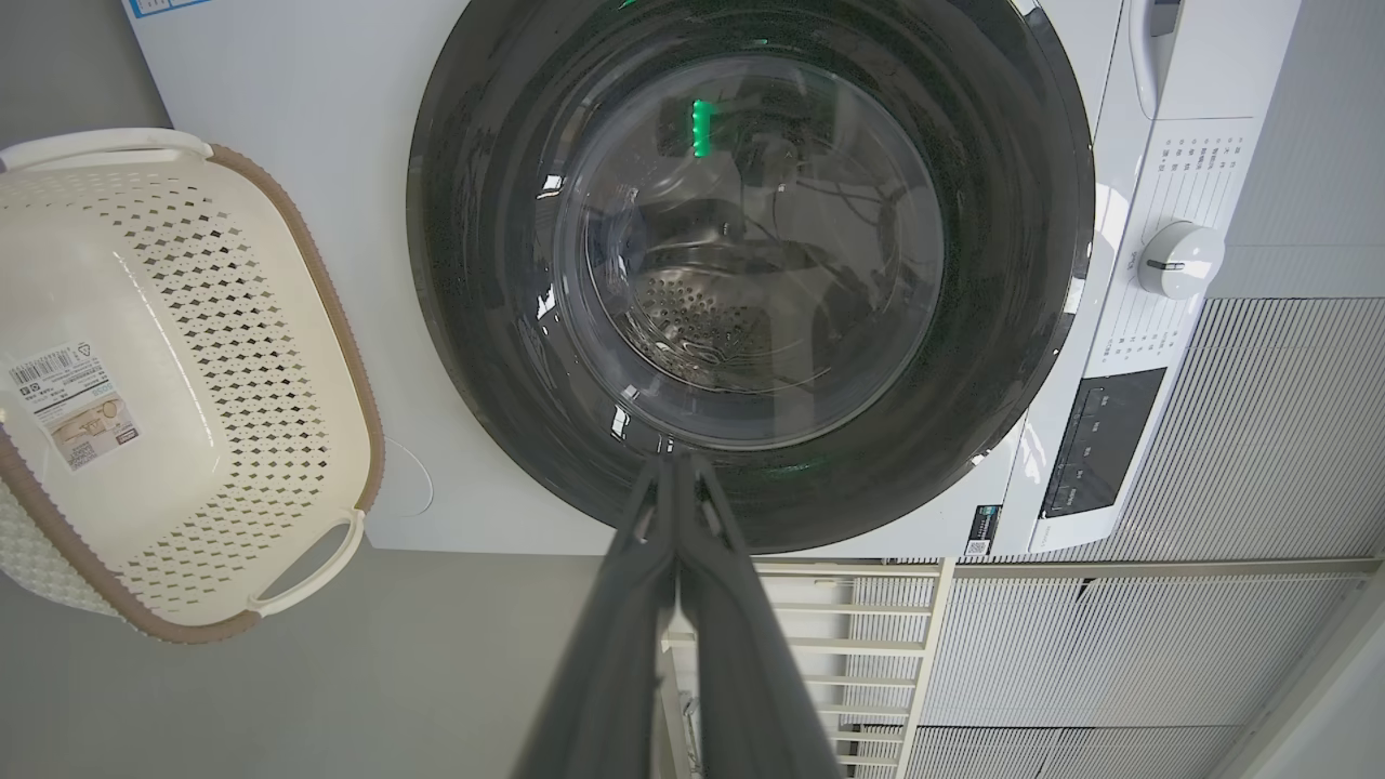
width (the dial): 5 centimetres.
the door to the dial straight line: 46 centimetres.
